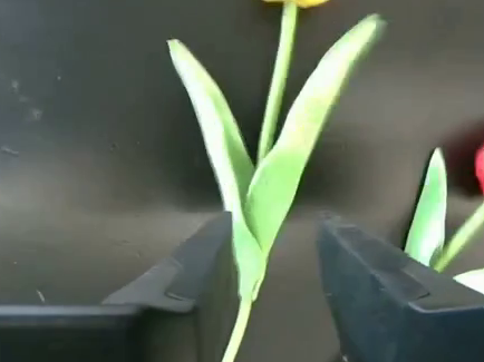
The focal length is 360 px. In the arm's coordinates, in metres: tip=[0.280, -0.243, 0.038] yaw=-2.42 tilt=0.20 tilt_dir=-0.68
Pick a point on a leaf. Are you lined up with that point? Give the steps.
Leaf: pixel (251, 254)
Spot straight below the gripper: (280, 210)
Gap right in the image ≈ -0.010 m
Gap up in the image ≈ -0.015 m
Image right, in the arm's axes = (cos(yaw), sin(yaw)) = (cos(-2.42), sin(-2.42)) = (-0.751, -0.661)
Image up, in the arm's axes = (-sin(yaw), cos(yaw)) = (0.661, -0.751)
Move = gap right * image right + gap up * image up = -0.010 * (-0.751, -0.661) + (-0.015) * (0.661, -0.751) = (-0.002, 0.018) m
Target = tip + move = (0.280, -0.243) + (-0.002, 0.018) = (0.278, -0.225) m
Distance to move = sqrt((-0.002)^2 + 0.018^2) = 0.018 m
Lined up (within 0.02 m)? 0.018 < 0.02, so yes
